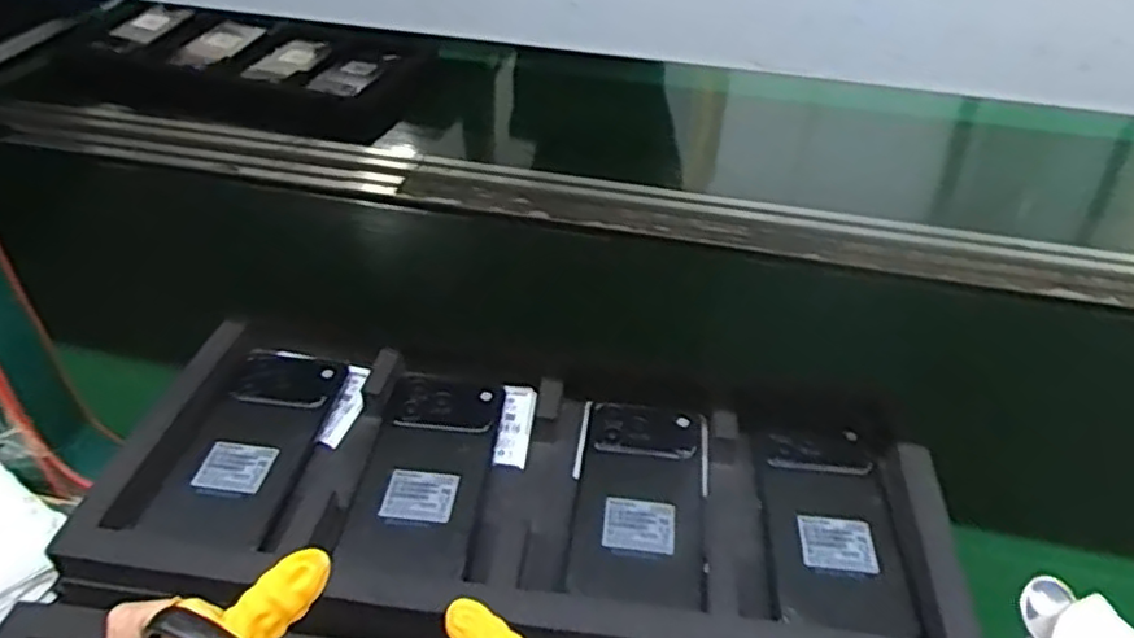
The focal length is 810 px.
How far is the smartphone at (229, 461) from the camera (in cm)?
50.2
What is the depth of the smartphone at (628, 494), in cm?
48.3
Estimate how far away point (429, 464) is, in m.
0.480
